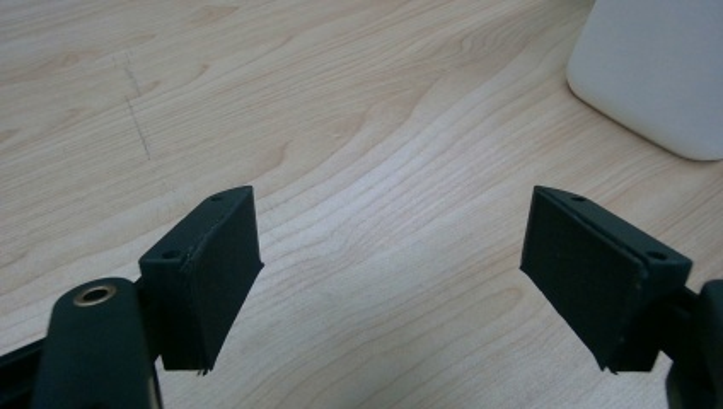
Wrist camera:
Who is nearer to the camera, the spot at (191,350) or the spot at (602,104)? Answer: spot at (191,350)
Measure the spot at (275,227) to the spot at (75,218), straight line. Measure in centimetres. Answer: 10.0
How far is the spot at (275,227) from where the picture was taken? Measure in centimetres. Answer: 17.8
What's the difference between how far the spot at (662,133) is and how far the spot at (427,283) is from the camera? Measure in centimetres. Answer: 3.8
